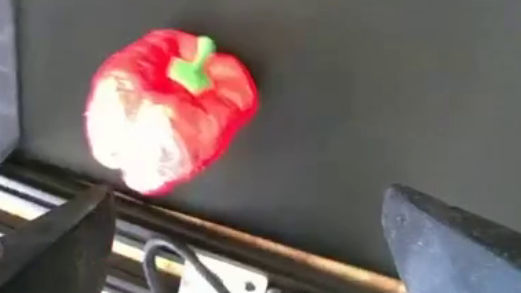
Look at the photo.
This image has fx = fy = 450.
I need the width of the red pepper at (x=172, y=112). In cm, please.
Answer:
roughly 6.4cm
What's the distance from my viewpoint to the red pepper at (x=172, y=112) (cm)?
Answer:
roughly 18.1cm
